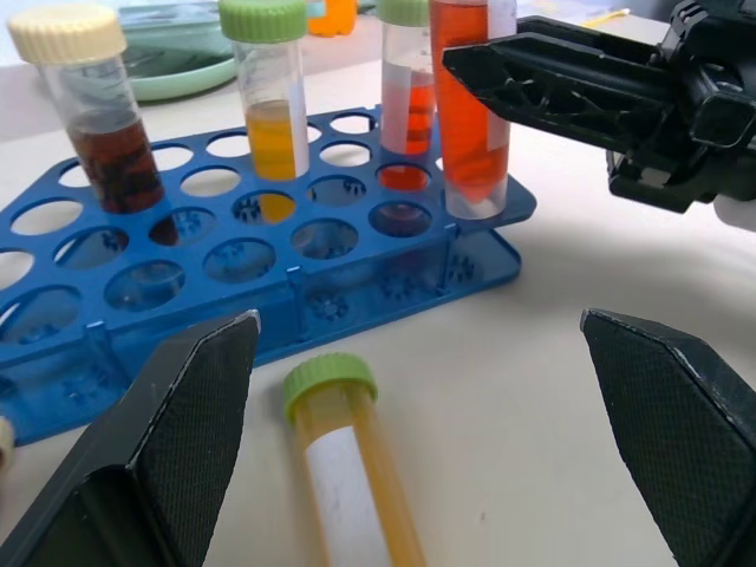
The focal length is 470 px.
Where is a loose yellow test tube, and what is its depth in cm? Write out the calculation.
Location: (349, 471)
Opposite edges: (308, 478), (390, 456)
Apparent span = sqrt((390 - 308)**2 + (478 - 456)**2) = 85 px
True span ~ 2.7 cm
Distance from the camera = focal length * true span / apparent span = 470 * 2.7 / 85 = 14.9 cm
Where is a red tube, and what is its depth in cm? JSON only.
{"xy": [406, 106], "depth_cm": 23.2}
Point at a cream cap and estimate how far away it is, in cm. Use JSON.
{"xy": [69, 36], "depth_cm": 16.0}
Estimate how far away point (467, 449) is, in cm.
17.2
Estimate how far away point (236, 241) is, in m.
0.199
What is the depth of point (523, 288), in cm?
23.5
